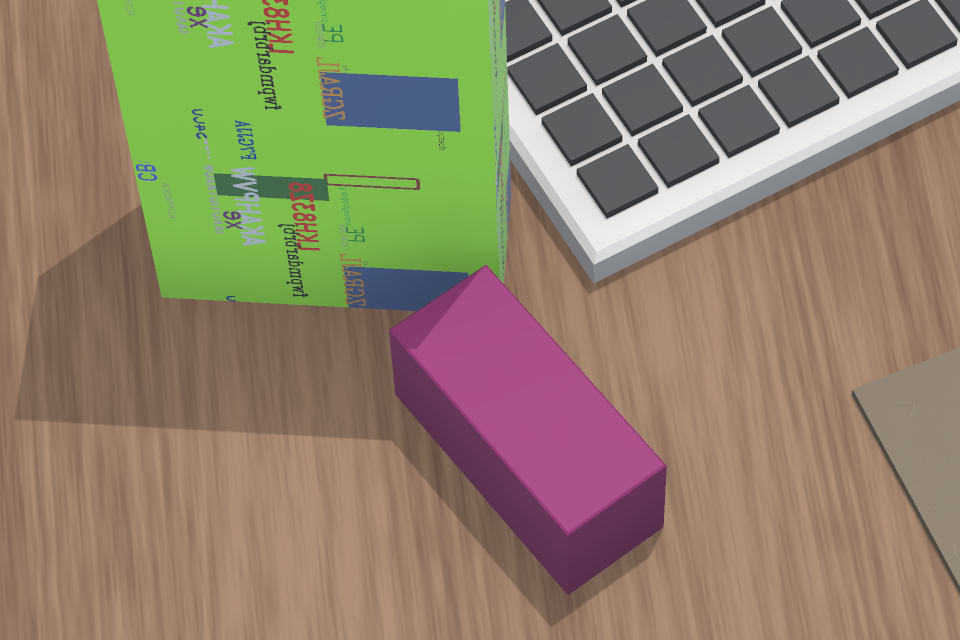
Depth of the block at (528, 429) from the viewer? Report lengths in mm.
824 millimetres
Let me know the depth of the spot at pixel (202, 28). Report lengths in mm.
773 millimetres
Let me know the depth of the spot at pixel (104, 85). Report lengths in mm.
922 millimetres
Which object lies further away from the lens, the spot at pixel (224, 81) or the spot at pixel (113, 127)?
The spot at pixel (113, 127)
